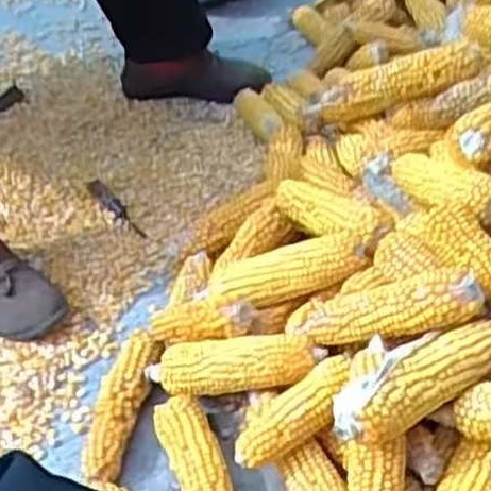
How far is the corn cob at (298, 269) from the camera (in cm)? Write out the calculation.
Opposite edges: (207, 294), (365, 249)
Real span ≈ 16.6 cm
Apparent span = √((365 - 207)² + (294 - 249)²) = 164 px
Focal length ≈ 820 px
Depth = focal length × real span / apparent span = 820 × 16.6 / 164 = 83.0 cm
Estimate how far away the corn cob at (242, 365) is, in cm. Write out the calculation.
Opposite edges: (146, 372), (317, 352)
Real span ≈ 16.8 cm
Apparent span = √((317 - 146)² + (372 - 352)²) = 172 px
Depth = focal length × real span / apparent span = 820 × 16.8 / 172 = 80.1 cm
